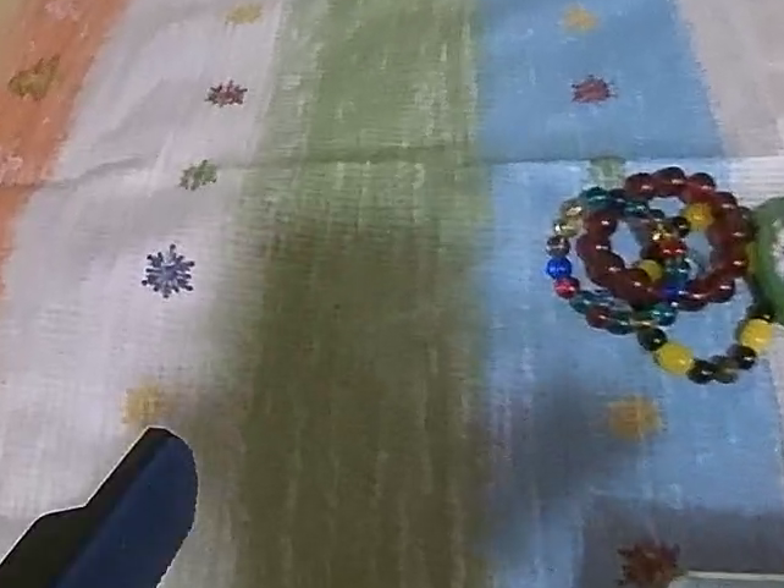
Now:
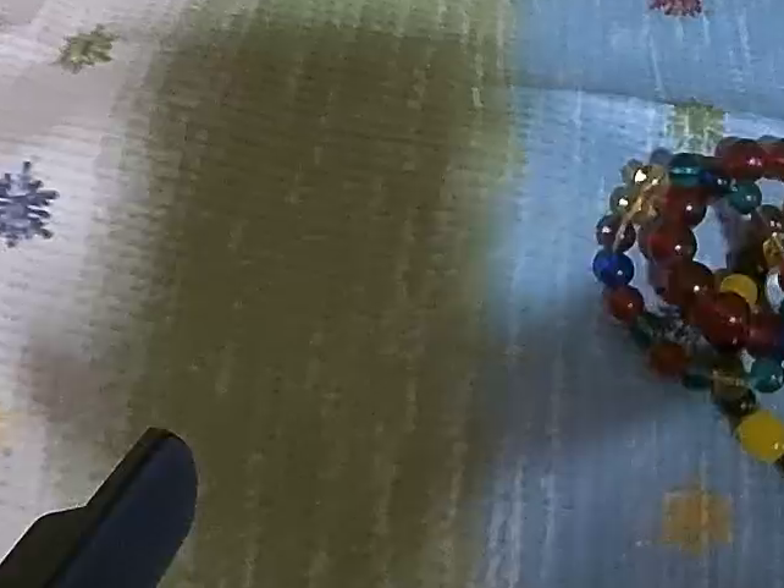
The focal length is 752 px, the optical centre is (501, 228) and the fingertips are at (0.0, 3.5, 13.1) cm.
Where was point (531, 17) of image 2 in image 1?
[491, 120]
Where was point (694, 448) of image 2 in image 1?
[627, 372]
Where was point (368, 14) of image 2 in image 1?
[382, 135]
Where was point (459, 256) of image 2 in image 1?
[455, 272]
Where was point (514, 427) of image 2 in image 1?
[501, 368]
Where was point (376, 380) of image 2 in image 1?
[410, 350]
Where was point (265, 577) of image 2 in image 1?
[347, 465]
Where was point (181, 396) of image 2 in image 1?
[286, 372]
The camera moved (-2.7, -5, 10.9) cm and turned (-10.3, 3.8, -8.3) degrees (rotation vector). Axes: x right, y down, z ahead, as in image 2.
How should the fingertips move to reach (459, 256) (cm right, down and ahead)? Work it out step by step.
Same point in image 1: (455, 272)
Lens distortion: small
With the camera's turn undone = (455, 272) rotated by (10.3, -3.8, 8.3) degrees = (408, 126)
Disparity in y = 126 - 256 = -130 px
Pixels from centre = 126 - 228 = -102 px
Depth = (focal length * move down - pixels from centre * move ahead) / disparity = (752 * (-5) - (-102) * 10.9) / (-130) = (-3760 - (-1111.8)) / (-130) = -2648.2 / (-130) = 20.4 cm
Right of the camera = (x - centre x) * depth / focal length = (459 - 501) * 20.4 / 752 = -1.1 cm
Down from the camera = (y - centre y) * depth / focal length = (256 - 228) * 20.4 / 752 = 0.8 cm
From the fingertips = (right, down, depth) - fingertips = (-1.1, 0.8, 20.4) - (0.0, 3.5, 13.1) = (-1.1, -2.7, 7.3) cm
Between the fingers? no
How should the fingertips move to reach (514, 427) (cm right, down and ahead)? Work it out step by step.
Same point in image 1: (501, 368)
Lens distortion: small
With the camera's turn undone = (501, 368) rotated by (10.3, -3.8, 8.3) degrees = (441, 227)
Disparity in y = 227 - 427 = -200 px
Pixels from centre = 227 - 228 = -1 px
Depth = (focal length * move down - pixels from centre * move ahead) / disparity = (752 * (-5) - (-1) * 10.9) / (-200) = (-3760 - (-10.9)) / (-200) = -3749.1 / (-200) = 18.7 cm
Right of the camera = (x - centre x) * depth / focal length = (514 - 501) * 18.7 / 752 = 0.3 cm
Down from the camera = (y - centre y) * depth / focal length = (427 - 228) * 18.7 / 752 = 4.9 cm
From the fingertips = (right, down, depth) - fingertips = (0.3, 4.9, 18.7) - (0.0, 3.5, 13.1) = (0.3, 1.4, 5.6) cm
Between the fingers? no
